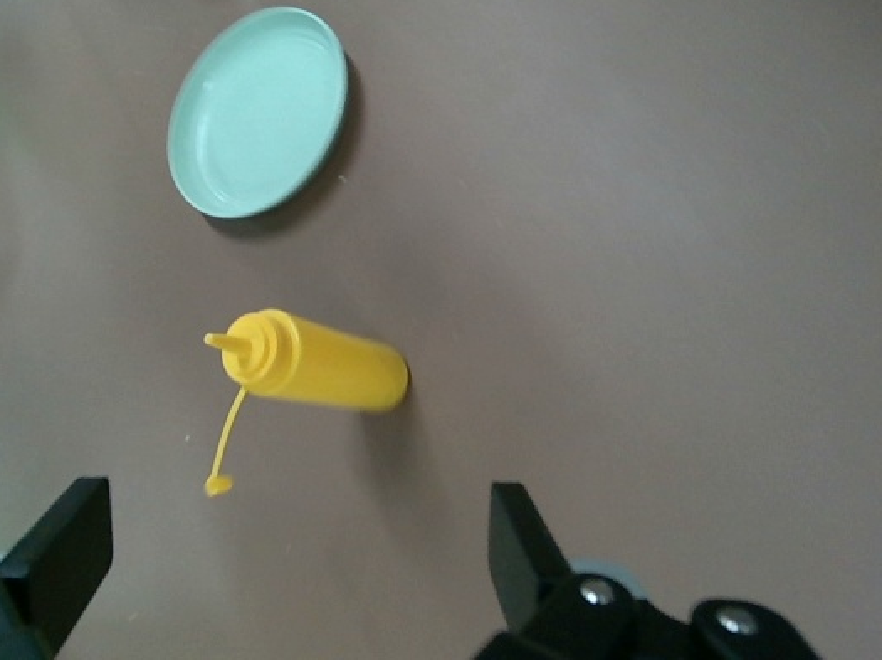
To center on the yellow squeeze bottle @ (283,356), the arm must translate left.
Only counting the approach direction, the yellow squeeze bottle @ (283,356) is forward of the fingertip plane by 179 millimetres.
